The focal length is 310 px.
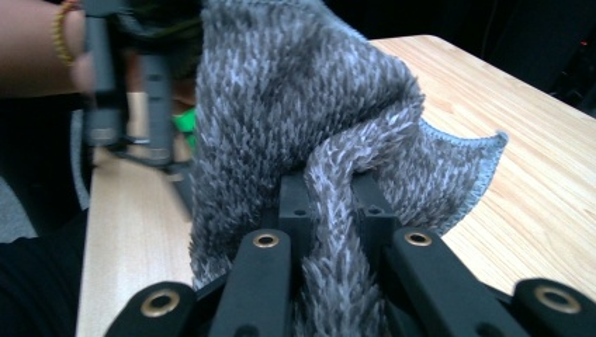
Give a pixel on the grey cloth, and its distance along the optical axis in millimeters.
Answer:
[302, 118], 84 millimeters

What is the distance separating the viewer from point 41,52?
231 millimetres

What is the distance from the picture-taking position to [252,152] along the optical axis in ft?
0.271

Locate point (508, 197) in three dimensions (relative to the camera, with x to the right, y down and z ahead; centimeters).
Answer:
(20.2, 2.8, 29.1)

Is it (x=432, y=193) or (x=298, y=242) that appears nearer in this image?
(x=298, y=242)

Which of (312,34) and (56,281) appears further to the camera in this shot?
(56,281)

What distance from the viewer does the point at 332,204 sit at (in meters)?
0.078

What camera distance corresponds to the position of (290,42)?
0.081 meters

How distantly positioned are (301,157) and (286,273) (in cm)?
3.8

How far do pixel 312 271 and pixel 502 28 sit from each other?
1718mm

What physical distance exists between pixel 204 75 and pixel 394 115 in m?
0.055

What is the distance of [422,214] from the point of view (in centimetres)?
10.3

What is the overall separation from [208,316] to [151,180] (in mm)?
248

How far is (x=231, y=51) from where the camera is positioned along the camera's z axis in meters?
0.079

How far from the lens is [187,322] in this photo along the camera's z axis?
0.170 feet

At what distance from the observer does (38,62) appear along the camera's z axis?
9.27 inches

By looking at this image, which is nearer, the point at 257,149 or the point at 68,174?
the point at 257,149

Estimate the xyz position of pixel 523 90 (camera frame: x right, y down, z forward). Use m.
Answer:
(0.339, -0.117, 0.455)
